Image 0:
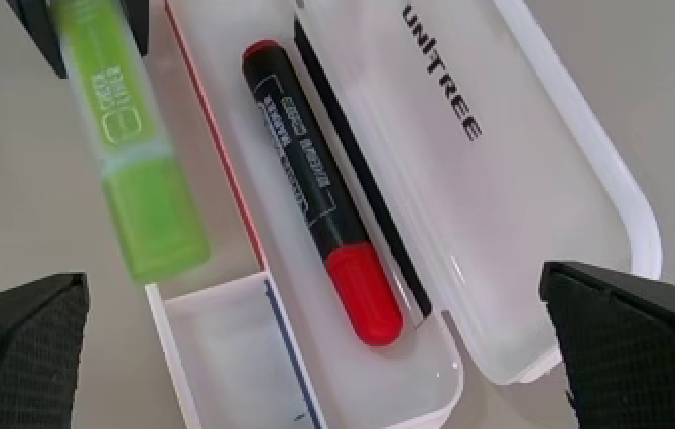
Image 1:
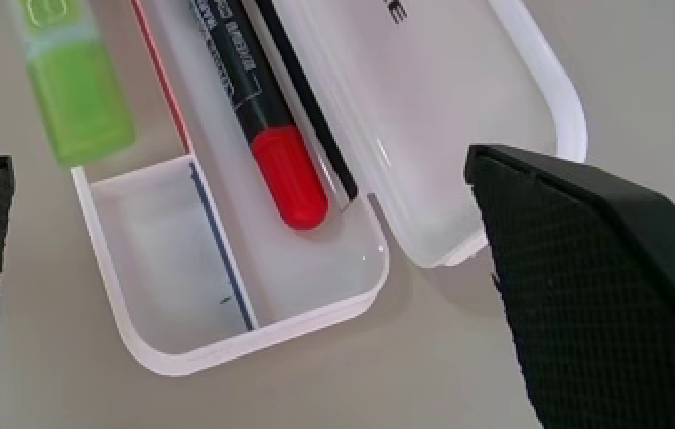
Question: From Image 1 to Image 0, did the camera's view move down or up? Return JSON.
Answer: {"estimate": "up"}

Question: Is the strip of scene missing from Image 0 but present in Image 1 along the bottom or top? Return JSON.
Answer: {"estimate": "bottom"}

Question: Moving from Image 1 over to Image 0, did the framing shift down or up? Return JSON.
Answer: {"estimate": "up"}

